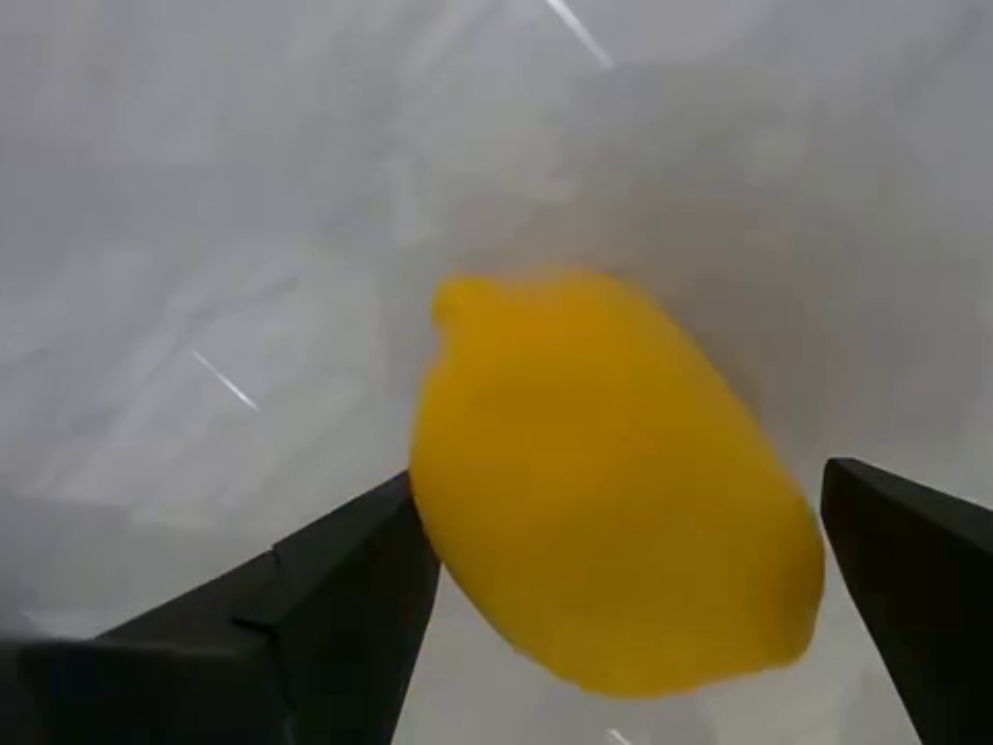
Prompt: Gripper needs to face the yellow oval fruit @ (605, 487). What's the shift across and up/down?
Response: Left: 5 mm / up: 15 mm

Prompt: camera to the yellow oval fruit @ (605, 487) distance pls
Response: 82 mm

